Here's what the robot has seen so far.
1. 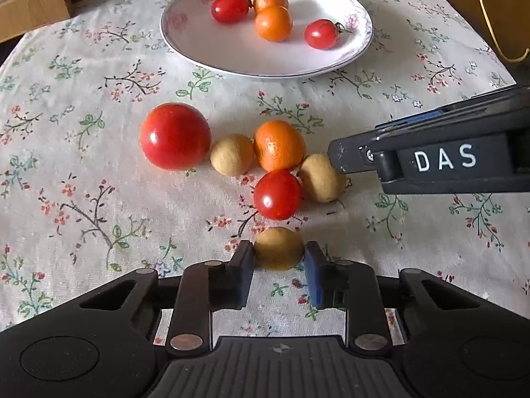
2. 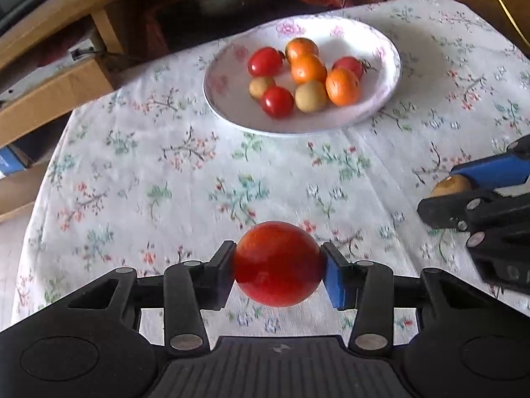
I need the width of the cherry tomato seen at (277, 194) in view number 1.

2.8 centimetres

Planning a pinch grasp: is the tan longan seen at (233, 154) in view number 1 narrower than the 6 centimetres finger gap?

Yep

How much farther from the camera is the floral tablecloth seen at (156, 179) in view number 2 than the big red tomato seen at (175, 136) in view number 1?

9.4 centimetres

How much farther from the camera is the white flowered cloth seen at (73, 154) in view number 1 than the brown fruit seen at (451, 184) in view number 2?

3.3 centimetres

